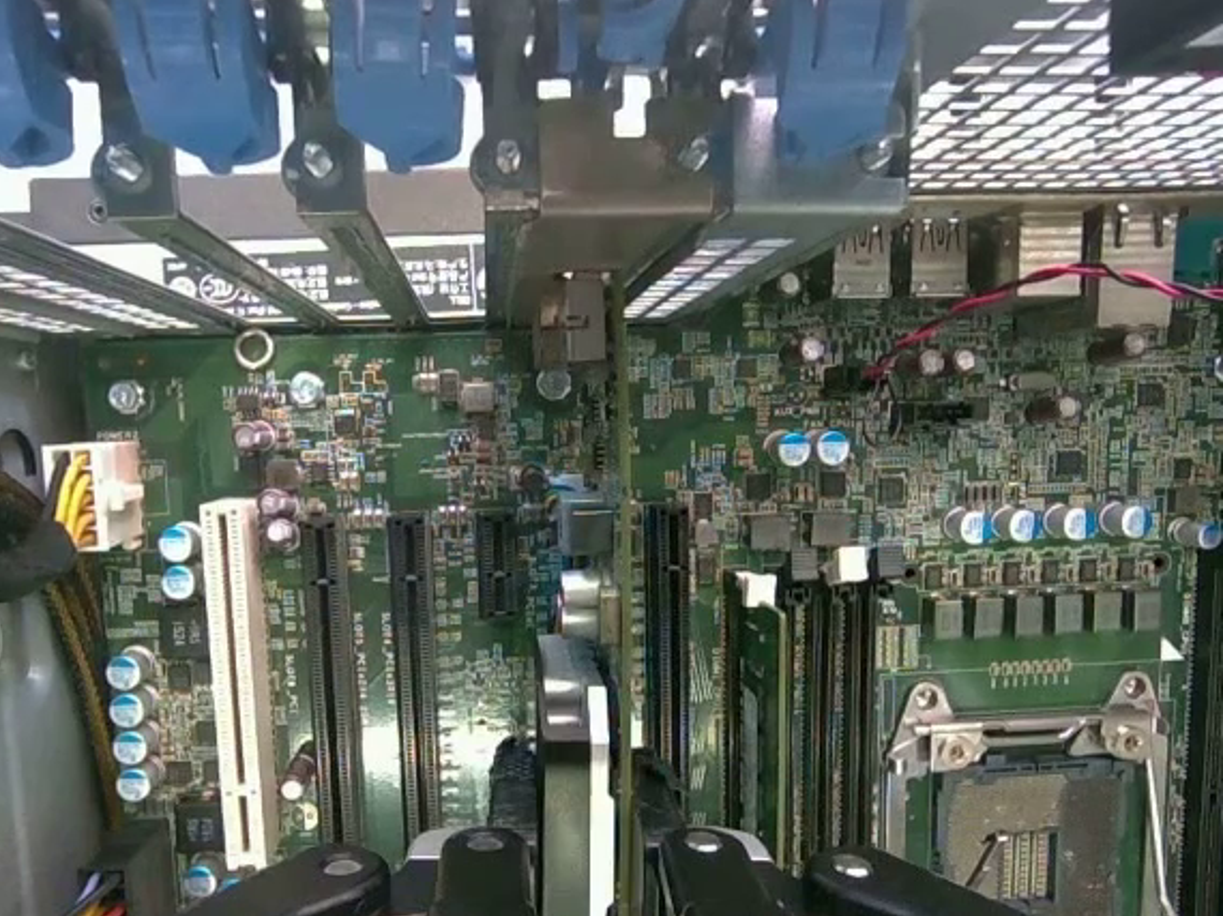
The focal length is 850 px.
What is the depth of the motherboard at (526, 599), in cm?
21.2
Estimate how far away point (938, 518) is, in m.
0.209
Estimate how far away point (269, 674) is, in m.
0.202
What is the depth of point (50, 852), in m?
0.186
